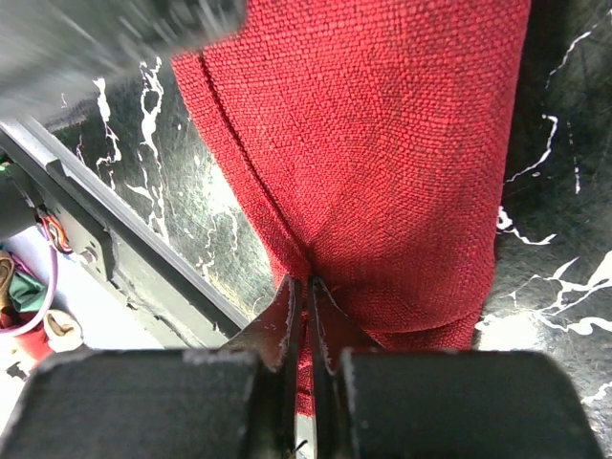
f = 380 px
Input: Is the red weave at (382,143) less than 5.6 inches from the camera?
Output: yep
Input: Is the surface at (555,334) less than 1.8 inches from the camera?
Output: nope
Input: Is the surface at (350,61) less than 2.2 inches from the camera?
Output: nope
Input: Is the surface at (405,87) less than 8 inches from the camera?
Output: yep
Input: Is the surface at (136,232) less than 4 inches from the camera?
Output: nope
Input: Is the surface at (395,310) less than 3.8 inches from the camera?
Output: nope
